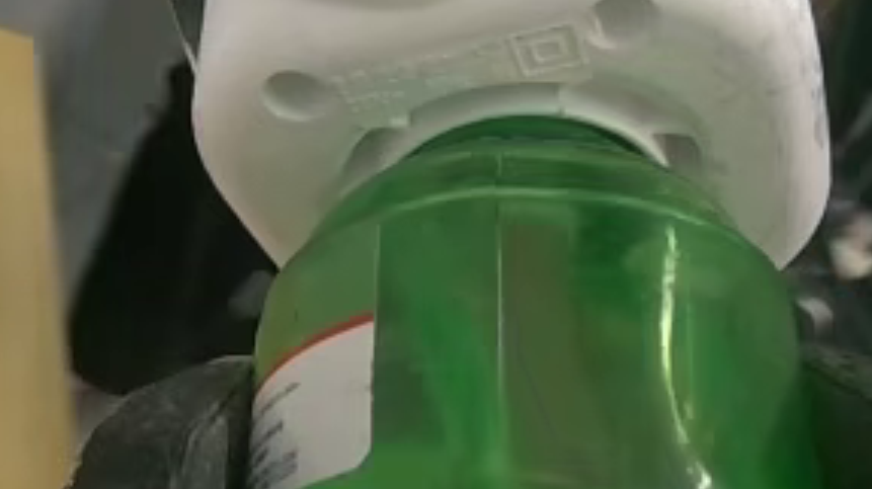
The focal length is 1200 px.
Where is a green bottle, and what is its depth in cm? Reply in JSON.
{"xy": [533, 481], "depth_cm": 7.1}
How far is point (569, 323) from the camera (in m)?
0.077
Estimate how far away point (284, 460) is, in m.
0.080
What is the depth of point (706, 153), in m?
0.099
